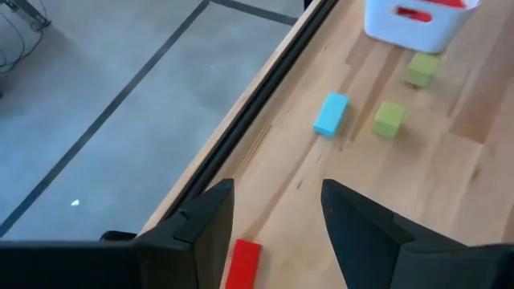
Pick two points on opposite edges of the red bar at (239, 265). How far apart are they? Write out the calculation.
Physical size ≈ 3.1 cm
Opposite edges: (230, 263), (257, 269)
Apparent size = √((257 - 230)² + (269 - 263)²) = 28 px
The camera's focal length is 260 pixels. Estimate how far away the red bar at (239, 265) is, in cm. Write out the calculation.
Distance = focal length · physical size / apparent size = 260 · 3.1 / 28 = 28.8 cm
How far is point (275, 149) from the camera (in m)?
0.354
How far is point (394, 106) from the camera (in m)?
0.315
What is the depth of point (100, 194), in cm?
142.7
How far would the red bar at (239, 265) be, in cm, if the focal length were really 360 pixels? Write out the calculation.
Distance = focal length · physical size / apparent size = 360 · 3.1 / 28 = 39.9 cm
